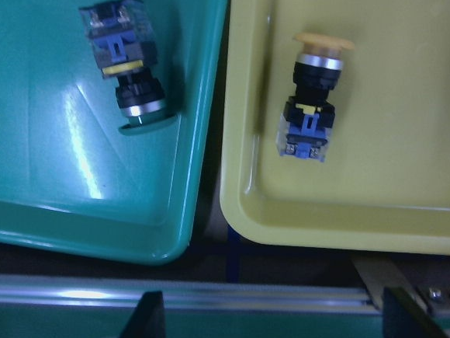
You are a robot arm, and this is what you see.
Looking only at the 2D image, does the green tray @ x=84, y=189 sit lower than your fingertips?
no

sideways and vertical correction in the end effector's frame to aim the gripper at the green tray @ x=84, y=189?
13.2 centimeters to the left, 2.8 centimeters up

